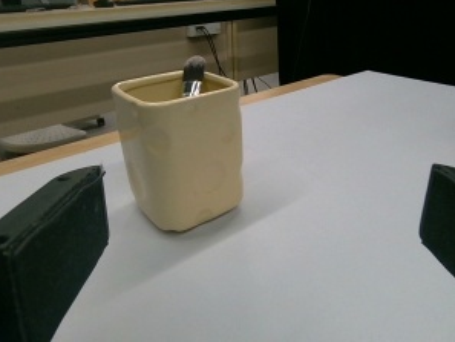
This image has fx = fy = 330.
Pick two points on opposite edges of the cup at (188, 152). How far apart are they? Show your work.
Real size: about 13.0 cm
Edge pixels: (171, 73), (203, 223)
Apparent size = sqrt((203 - 171)^2 + (223 - 73)^2) = 153 px
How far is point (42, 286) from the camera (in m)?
0.064
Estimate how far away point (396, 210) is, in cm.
28.0
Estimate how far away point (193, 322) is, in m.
0.195
